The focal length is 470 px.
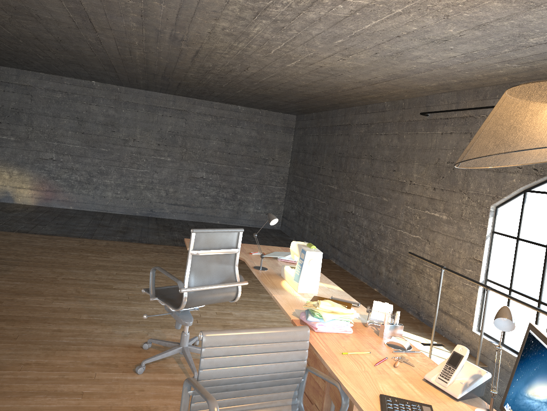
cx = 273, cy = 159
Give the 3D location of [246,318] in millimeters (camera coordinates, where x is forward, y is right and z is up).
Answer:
(4463, -255, -1498)

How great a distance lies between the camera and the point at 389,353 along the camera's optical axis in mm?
2161

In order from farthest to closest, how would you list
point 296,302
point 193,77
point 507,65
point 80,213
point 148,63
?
point 80,213 → point 193,77 → point 148,63 → point 507,65 → point 296,302

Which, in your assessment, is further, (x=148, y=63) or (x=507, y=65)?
(x=148, y=63)

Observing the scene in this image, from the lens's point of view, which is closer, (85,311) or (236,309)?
(85,311)

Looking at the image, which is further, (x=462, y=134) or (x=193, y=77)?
(x=193, y=77)

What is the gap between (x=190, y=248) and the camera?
3069mm

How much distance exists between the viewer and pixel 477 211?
451 cm

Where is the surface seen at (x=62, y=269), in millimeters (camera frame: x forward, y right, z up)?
(5143, -2304, -1202)

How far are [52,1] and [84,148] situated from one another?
6200mm

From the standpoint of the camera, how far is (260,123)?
10404 millimetres

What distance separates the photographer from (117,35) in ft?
15.3

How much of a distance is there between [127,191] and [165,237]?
7.17 feet

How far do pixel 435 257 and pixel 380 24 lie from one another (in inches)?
115

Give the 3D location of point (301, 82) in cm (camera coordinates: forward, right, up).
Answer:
(591, 35, 97)

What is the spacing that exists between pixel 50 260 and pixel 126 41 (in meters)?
2.66

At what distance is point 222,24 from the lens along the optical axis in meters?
3.70

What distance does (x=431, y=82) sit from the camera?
4773 mm

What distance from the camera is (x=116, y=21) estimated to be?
4077 mm

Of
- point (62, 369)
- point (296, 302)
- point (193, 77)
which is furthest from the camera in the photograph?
point (193, 77)

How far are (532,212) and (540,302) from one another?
1917 centimetres

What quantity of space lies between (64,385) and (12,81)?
7856 millimetres

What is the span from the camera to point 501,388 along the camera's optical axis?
155 inches
